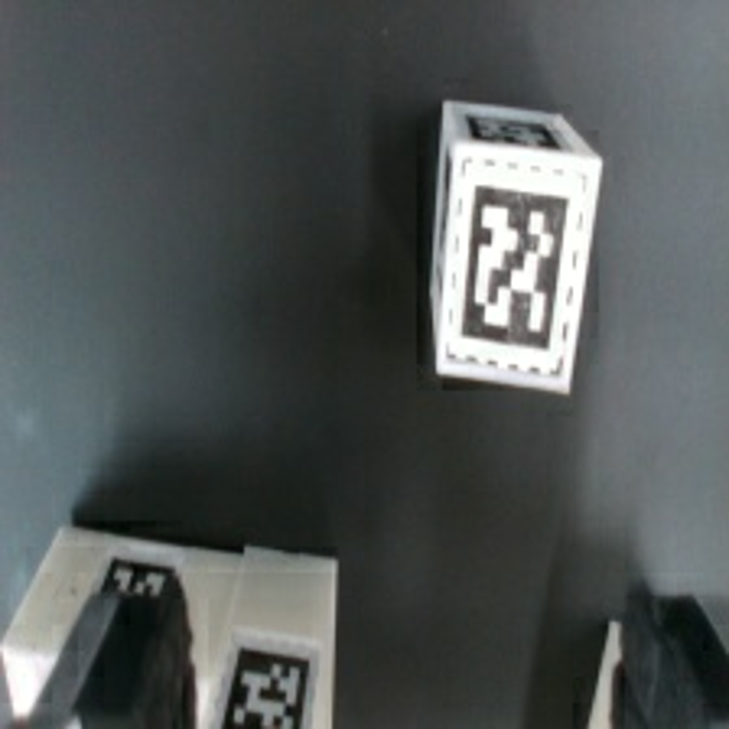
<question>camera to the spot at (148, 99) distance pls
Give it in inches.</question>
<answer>Approximately 5.5 in</answer>
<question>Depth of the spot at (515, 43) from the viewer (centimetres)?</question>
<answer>Approximately 13.2 cm</answer>
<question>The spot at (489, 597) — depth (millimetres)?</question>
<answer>Approximately 171 mm</answer>
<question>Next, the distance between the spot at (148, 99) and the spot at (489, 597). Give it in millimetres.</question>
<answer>Approximately 134 mm</answer>
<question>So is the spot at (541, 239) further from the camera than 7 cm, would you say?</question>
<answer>Yep</answer>
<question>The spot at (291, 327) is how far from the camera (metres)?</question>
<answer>Approximately 0.153 m</answer>
